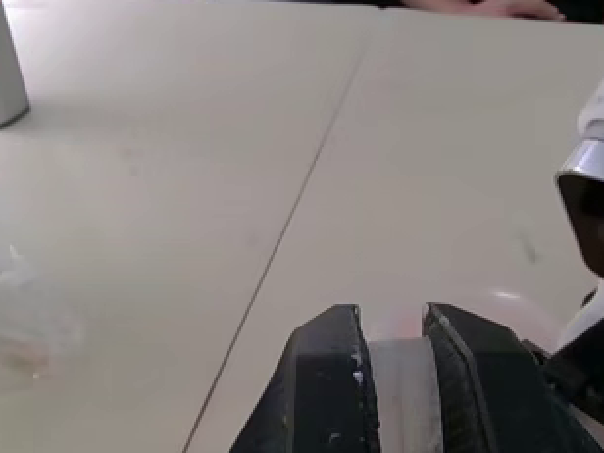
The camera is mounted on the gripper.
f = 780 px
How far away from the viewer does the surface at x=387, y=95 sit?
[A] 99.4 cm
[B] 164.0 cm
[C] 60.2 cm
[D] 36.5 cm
C
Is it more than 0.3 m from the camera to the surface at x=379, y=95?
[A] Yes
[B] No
A
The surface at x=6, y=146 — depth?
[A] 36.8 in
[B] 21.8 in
B
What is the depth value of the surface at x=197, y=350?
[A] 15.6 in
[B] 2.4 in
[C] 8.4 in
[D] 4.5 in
A
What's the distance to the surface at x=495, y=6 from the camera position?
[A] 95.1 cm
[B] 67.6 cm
A
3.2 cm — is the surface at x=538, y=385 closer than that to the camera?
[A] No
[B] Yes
A
